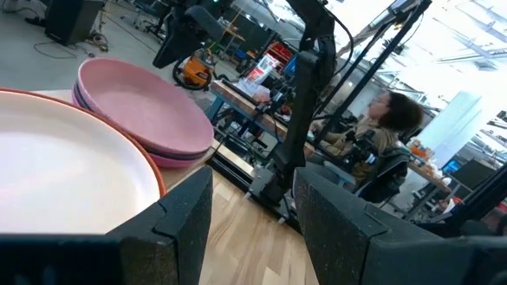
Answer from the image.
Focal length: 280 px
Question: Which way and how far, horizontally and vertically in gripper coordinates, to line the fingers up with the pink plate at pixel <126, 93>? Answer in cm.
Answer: left: 17.1 cm / down: 3.7 cm

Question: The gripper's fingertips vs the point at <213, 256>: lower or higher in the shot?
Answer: higher

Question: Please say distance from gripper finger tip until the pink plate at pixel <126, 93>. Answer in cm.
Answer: 36.8 cm

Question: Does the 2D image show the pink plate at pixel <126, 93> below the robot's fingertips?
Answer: no

